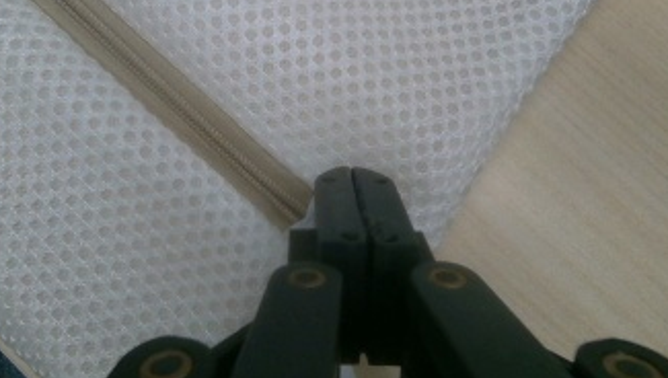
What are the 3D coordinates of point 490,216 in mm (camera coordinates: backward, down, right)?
(-120, 7, 41)

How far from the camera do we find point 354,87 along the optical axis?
0.099 metres

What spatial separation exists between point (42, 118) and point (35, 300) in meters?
0.039

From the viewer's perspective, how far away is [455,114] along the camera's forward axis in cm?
11.4

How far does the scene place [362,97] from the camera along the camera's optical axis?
99 millimetres

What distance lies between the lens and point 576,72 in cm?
12.1

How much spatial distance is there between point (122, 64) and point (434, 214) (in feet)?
0.254

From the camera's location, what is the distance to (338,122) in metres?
0.098

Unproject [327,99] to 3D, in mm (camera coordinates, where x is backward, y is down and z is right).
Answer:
(-98, -20, -1)

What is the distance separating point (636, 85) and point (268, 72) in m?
0.096

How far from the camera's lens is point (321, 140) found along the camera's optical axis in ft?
0.323

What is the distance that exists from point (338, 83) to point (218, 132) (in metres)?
0.029

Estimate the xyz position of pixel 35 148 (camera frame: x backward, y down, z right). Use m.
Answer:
(-0.093, -0.009, -0.065)

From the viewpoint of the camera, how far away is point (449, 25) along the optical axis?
0.125m

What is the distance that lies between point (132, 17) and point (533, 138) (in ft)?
0.342

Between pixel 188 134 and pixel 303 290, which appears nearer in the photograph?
pixel 303 290

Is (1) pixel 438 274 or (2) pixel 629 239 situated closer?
(1) pixel 438 274

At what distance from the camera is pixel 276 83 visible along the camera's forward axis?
97mm

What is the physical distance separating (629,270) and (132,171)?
0.125 metres

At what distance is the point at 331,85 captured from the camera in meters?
0.098

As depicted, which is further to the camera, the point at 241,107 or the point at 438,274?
the point at 241,107
